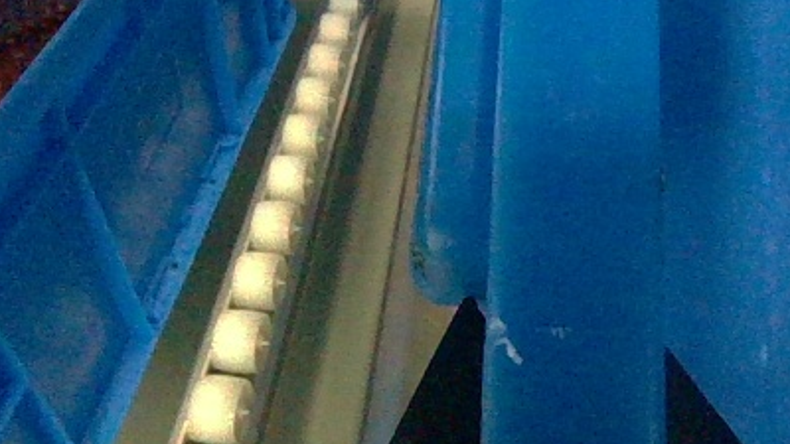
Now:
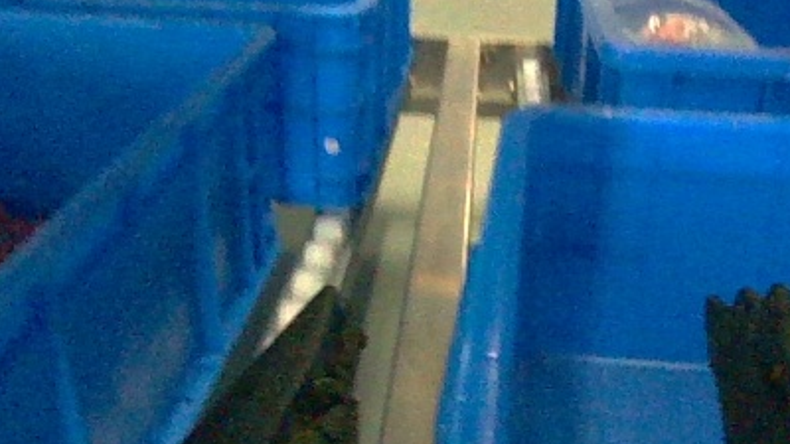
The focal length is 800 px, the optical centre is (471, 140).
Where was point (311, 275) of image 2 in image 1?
[327, 48]
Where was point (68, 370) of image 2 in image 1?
[89, 182]
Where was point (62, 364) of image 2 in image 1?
[82, 177]
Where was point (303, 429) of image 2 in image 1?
on the gripper
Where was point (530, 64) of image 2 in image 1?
out of view
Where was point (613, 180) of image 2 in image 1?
out of view
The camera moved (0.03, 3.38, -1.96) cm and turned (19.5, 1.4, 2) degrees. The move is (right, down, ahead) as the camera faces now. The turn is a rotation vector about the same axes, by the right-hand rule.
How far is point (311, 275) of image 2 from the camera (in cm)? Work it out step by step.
Match in image 1: (327, 48)
Lens distortion: small
With the camera's turn undone = (327, 48) rotated by (-19.5, -1.4, -2) degrees = (305, 330)
Disparity in y = 330 − 275 = 55 px
Pixels from centre = 330 − 140 = 190 px
Depth = (focal length × move down − pixels from centre × move ahead) ÷ disparity = (800 × 3.38 − 190 × (-1.96)) ÷ 55 = (2704 − (-372.4)) ÷ 55 = 3076.4 ÷ 55 = 55.9 cm
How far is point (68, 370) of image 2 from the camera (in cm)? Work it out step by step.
Match in image 1: (89, 182)
Lens distortion: small
With the camera's turn undone = (89, 182) rotated by (-19.5, -1.4, -2) degrees = (38, 490)
Disparity in y = 490 − 370 = 120 px
Pixels from centre = 490 − 140 = 350 px
Depth = (focal length × move down − pixels from centre × move ahead) ÷ disparity = (800 × 3.38 − 350 × (-1.96)) ÷ 120 = (2704 − (-686)) ÷ 120 = 3390 ÷ 120 = 28.2 cm
